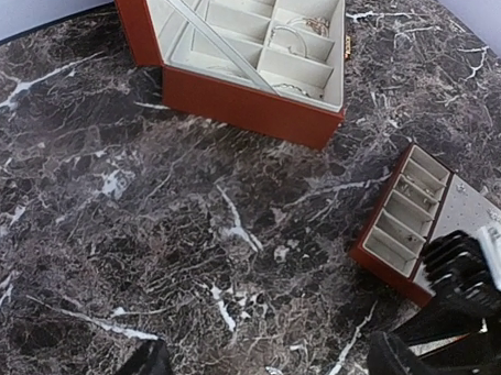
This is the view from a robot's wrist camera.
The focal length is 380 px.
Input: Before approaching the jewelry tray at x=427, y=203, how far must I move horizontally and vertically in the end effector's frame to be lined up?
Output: 167 mm right; 106 mm down
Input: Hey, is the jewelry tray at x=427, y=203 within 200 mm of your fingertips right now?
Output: no
